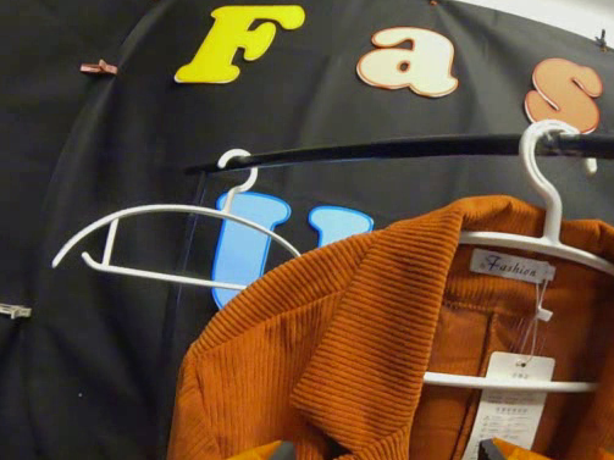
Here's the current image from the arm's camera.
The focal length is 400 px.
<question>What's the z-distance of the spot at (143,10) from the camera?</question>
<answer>104.4 centimeters.</answer>
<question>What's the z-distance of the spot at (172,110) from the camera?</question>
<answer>92.4 centimeters.</answer>
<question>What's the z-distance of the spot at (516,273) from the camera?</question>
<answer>21.3 centimeters.</answer>
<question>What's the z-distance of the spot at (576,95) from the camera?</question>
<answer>73.6 centimeters.</answer>
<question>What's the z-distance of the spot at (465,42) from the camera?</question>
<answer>82.2 centimeters.</answer>
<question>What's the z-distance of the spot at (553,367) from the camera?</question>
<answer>20.6 centimeters.</answer>
